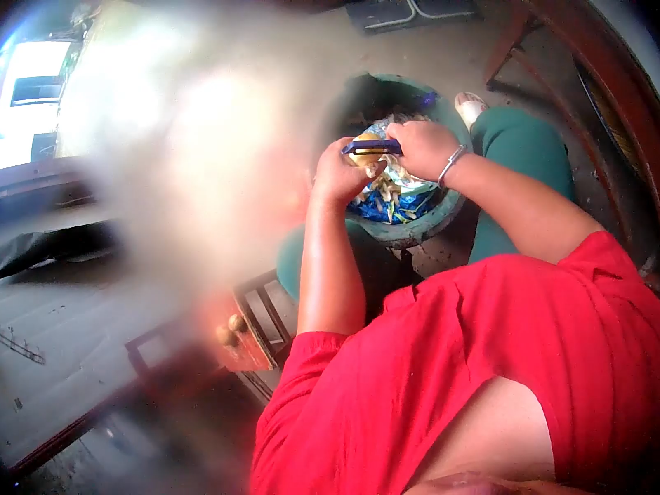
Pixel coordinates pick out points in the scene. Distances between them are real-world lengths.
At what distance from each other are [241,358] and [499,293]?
811 millimetres

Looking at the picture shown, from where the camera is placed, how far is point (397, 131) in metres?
0.308

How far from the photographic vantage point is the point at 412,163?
311 mm

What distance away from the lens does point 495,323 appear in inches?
6.01

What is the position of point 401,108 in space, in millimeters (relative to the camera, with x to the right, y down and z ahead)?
(172, -334, 530)

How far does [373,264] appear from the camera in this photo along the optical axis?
46.0 centimetres

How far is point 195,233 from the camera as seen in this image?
827 millimetres

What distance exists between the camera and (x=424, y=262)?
0.761 meters

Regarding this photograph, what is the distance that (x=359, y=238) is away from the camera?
1.498ft

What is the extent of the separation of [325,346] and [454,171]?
0.852 feet

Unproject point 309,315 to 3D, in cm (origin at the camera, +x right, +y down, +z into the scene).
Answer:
(-2.6, 8.5, 31.0)

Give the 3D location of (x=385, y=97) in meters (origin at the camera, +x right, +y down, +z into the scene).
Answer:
(0.133, -0.361, 0.522)

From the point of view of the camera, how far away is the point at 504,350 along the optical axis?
136 millimetres

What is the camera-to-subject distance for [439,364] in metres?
0.158
